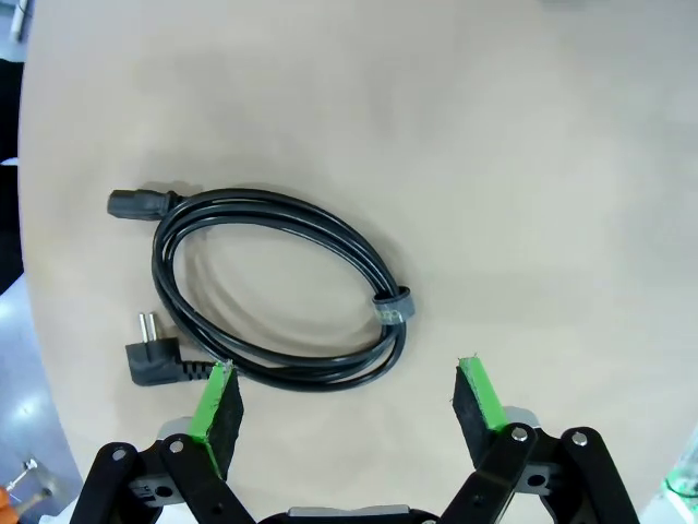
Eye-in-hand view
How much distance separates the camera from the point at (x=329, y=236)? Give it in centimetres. 20.7 cm
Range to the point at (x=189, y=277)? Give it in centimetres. 23.3 cm
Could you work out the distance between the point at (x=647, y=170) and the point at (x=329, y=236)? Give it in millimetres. 198 mm
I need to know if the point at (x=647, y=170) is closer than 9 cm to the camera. No
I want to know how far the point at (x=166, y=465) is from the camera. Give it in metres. 0.085 m
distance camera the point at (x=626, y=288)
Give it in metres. 0.209 m
